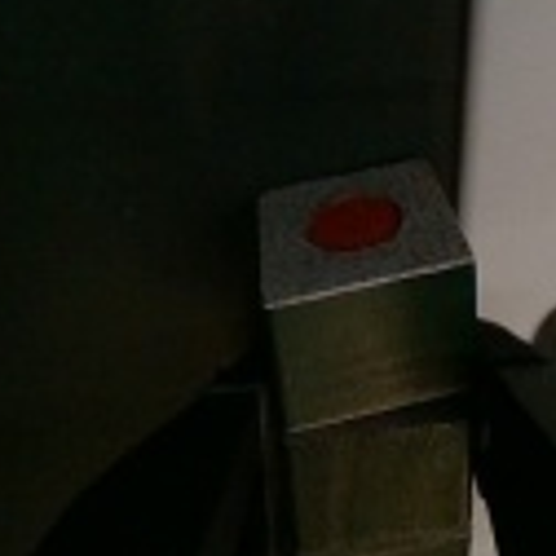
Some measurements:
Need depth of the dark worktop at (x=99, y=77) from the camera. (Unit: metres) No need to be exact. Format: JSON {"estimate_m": 0.12}
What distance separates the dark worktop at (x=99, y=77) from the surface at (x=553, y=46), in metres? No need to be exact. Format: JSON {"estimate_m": 0.08}
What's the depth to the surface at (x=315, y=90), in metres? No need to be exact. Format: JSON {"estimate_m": 0.12}
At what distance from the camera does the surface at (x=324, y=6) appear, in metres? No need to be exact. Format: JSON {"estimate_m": 0.12}
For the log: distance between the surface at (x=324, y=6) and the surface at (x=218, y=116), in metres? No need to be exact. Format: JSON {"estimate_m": 0.02}
